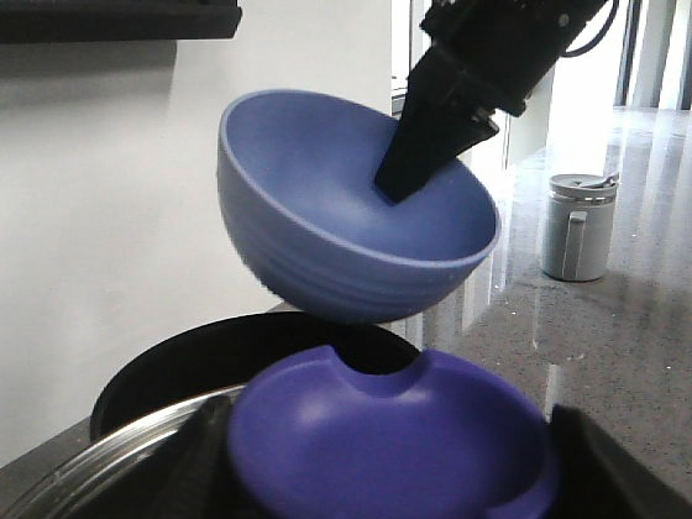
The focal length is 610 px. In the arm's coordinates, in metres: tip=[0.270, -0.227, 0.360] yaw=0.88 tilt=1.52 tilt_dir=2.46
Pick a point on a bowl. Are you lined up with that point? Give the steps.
Bowl: at (352, 256)
Going straight down, the gripper lands at: (394, 445)
Error right in the picture ≈ -0.017 m
Error up in the picture ≈ 0.132 m
Picture right, in the arm's axes = (cos(yaw), sin(yaw)) = (cos(0.88), sin(0.88)) = (0.637, 0.771)
Picture up, in the arm's axes = (-sin(yaw), cos(yaw)) = (-0.771, 0.637)
Move = error right * picture right + error up * picture up = -0.017 * (0.637, 0.771) + 0.132 * (-0.771, 0.637) = (-0.113, 0.071) m
Goal = tip + move = (0.270, -0.227) + (-0.113, 0.071) = (0.157, -0.156) m
Distance to move = sqrt((-0.113)^2 + 0.071^2) = 0.133 m
Lined up (within 0.02 m)? 0.133 >= 0.02, so no
